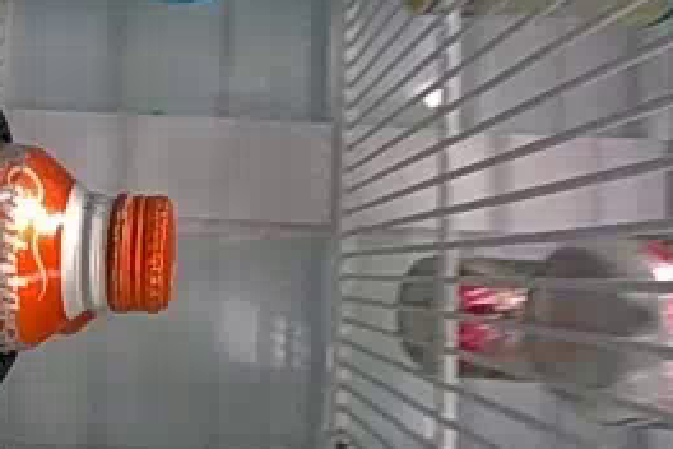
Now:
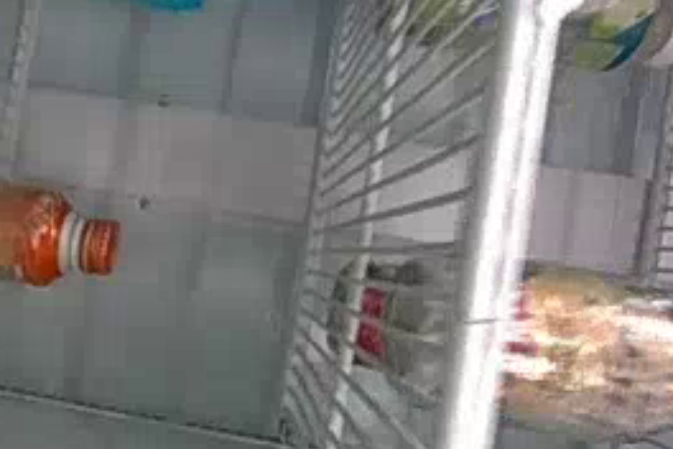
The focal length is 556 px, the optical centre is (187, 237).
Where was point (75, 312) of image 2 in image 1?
[88, 355]
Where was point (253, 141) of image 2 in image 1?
[264, 143]
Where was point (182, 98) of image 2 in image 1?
[178, 105]
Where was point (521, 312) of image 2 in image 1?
out of view
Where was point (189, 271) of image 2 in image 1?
[211, 293]
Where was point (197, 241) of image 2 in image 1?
[215, 258]
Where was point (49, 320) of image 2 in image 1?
[60, 368]
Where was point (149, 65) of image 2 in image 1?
[138, 72]
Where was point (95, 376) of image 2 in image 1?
[120, 424]
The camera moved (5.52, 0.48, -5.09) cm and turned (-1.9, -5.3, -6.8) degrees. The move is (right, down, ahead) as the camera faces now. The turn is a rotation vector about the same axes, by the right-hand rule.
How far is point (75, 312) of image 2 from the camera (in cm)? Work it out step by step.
In image 1: (88, 355)
Lens distortion: small
With the camera's turn undone = (88, 355) rotated by (1.9, 5.3, 6.8) degrees = (129, 325)
Disparity in x = 129 - 75 = 54 px
Pixels from centre = 129 - 187 = -58 px
Depth = (focal length * move right - pixels from centre * move ahead) / disparity = (556 * 5.52 - (-58) * (-5.09)) / 54 = (3069.12 - 295.22) / 54 = 2773.9 / 54 = 51.4 cm
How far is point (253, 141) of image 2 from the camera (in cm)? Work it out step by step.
In image 1: (264, 143)
Lens distortion: small
With the camera's turn undone = (264, 143) rotated by (1.9, 5.3, 6.8) degrees = (330, 135)
Disparity in x = 330 - 253 = 77 px
Pixels from centre = 330 - 187 = 143 px
Depth = (focal length * move right - pixels from centre * move ahead) / disparity = (556 * 5.52 - 143 * (-5.09)) / 77 = (3069.12 - (-727.87)) / 77 = 3796.99 / 77 = 49.3 cm
